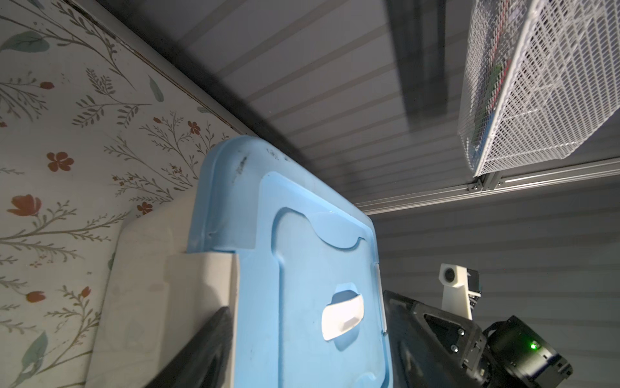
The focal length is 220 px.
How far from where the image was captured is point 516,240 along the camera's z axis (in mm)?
606

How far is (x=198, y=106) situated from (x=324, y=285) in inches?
11.64

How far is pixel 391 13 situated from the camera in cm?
26.1

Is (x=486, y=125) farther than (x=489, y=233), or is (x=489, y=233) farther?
(x=489, y=233)

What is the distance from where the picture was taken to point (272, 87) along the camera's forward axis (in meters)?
0.359

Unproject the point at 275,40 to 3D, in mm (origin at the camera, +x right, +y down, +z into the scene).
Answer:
(-47, -192, 292)

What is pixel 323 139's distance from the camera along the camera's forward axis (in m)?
0.482

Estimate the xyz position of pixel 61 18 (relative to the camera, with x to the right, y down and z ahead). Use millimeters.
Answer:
(-233, -154, 204)

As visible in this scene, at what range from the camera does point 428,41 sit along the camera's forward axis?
29.0 centimetres

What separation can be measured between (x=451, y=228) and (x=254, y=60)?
0.709 meters

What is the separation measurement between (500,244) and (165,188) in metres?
0.812

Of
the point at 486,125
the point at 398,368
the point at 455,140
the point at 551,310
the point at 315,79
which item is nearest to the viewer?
the point at 398,368

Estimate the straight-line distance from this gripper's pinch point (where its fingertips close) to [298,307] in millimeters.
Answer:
60

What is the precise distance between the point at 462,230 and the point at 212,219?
77.5 centimetres

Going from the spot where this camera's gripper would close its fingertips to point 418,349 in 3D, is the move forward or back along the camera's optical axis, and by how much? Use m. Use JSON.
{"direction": "back", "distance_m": 0.022}

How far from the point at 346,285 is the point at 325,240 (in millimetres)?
59

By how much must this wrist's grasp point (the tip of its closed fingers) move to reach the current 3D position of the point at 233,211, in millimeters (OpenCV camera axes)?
(-39, -43, 20)

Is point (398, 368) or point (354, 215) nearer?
point (398, 368)

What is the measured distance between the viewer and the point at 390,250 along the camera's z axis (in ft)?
2.508

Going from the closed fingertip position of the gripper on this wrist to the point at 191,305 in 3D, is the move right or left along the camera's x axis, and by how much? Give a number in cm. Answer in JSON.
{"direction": "left", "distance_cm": 5.3}

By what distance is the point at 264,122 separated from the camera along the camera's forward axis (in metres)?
0.436

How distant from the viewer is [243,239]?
0.116 meters

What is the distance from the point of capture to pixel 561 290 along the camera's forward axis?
0.535 meters

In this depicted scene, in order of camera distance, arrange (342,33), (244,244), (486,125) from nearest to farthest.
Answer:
(244,244) < (486,125) < (342,33)

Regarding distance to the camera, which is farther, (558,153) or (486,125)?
(558,153)

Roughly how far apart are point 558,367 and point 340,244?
334 mm

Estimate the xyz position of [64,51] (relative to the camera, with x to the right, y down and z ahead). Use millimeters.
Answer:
(-228, -123, 201)
